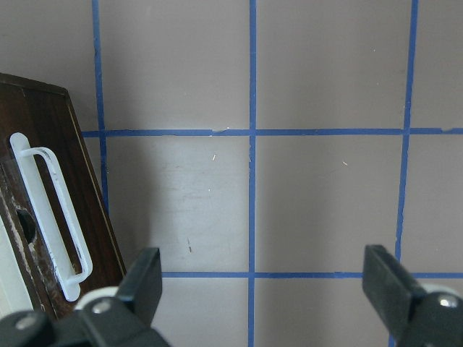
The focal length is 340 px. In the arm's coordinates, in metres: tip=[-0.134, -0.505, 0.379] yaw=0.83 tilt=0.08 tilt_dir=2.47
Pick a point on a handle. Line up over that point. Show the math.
Handle: pixel (69, 280)
Where the gripper would land: (251, 167)
Offset right in the image ≈ -0.214 m
Offset up in the image ≈ -0.111 m
Image right, in the arm's axes = (cos(yaw), sin(yaw)) = (cos(0.83), sin(0.83)) = (0.675, 0.738)
Image up, in the arm's axes = (-sin(yaw), cos(yaw)) = (-0.738, 0.675)
Move = offset right × image right + offset up × image up = -0.214 × (0.675, 0.738) + (-0.111) × (-0.738, 0.675) = (-0.063, -0.233) m
Goal = tip + move = (-0.134, -0.505) + (-0.063, -0.233) = (-0.197, -0.738) m
Length of the move = √((-0.063)² + (-0.233)²) = 0.241 m
Lined up already (within 0.02 m)? 0.241 ≥ 0.02, so no
